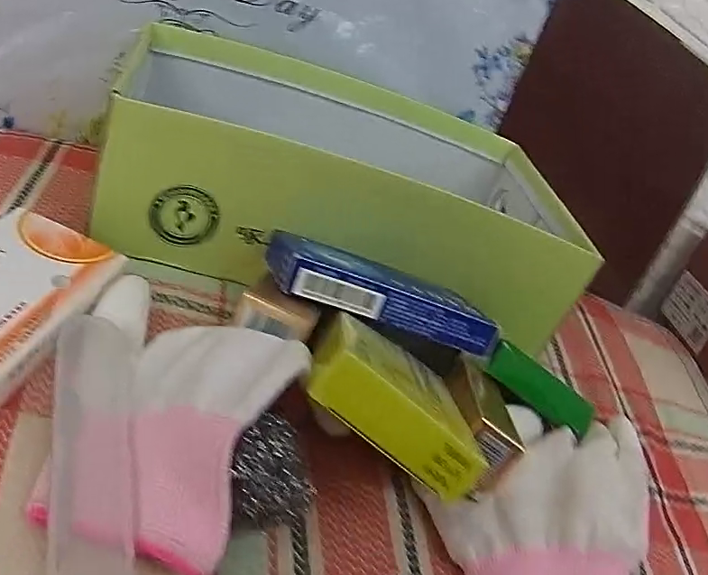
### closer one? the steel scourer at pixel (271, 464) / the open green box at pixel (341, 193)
the steel scourer

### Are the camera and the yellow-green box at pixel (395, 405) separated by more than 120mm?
yep

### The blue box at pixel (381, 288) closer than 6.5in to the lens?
nope

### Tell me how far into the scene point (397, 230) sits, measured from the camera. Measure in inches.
approx. 13.6in

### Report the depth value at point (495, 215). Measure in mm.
approx. 345mm

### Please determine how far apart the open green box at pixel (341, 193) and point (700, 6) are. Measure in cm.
approx. 40.2cm

